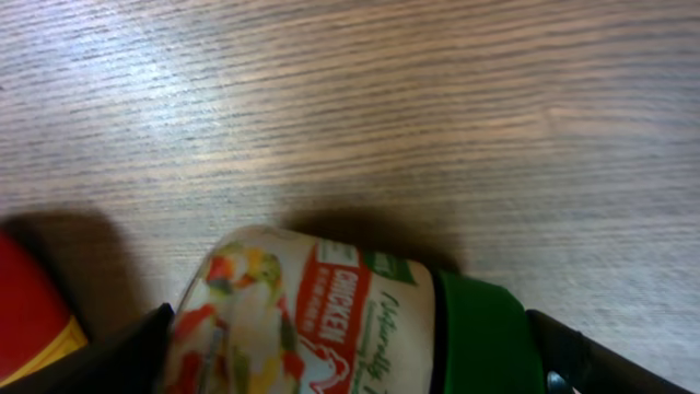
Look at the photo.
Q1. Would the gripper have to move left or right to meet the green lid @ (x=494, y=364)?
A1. right

